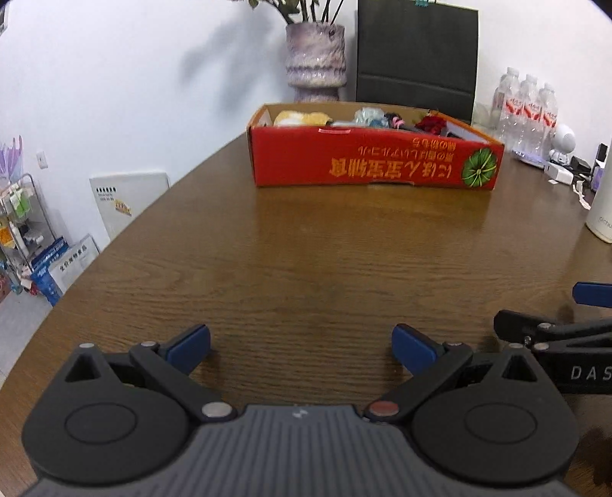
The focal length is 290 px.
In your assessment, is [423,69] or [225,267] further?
[423,69]

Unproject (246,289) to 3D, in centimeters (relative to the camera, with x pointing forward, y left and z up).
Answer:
(19.3, 3.8, -2.3)

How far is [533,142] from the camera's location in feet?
1.690

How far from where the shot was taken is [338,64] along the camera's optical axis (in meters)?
0.486

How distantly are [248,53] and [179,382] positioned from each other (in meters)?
0.756

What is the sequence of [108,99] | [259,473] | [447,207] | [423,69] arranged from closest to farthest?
[259,473], [447,207], [423,69], [108,99]

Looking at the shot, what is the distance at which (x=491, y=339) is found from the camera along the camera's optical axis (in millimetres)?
149

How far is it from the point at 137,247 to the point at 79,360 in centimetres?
18.8

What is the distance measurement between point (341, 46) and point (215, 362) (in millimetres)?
604

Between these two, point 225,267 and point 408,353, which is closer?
point 408,353

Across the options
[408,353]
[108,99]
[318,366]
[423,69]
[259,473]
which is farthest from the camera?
[108,99]

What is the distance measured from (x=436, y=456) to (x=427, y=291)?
0.159 meters

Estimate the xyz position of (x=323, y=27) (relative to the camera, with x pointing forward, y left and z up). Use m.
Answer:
(0.425, -0.041, 0.445)

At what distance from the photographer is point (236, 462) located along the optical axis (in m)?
0.043

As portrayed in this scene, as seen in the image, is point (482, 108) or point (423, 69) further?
point (482, 108)

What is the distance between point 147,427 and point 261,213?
24.1cm

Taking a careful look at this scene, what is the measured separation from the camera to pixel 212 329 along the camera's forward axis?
0.540ft

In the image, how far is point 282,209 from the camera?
280 millimetres

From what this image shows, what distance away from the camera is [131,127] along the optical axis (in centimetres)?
74.7

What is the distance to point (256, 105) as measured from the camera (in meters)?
0.667

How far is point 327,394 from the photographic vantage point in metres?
0.131

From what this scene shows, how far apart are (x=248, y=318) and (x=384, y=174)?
0.766 ft

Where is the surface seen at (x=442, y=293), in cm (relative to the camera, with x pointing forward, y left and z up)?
(18.5, -9.9, -2.7)
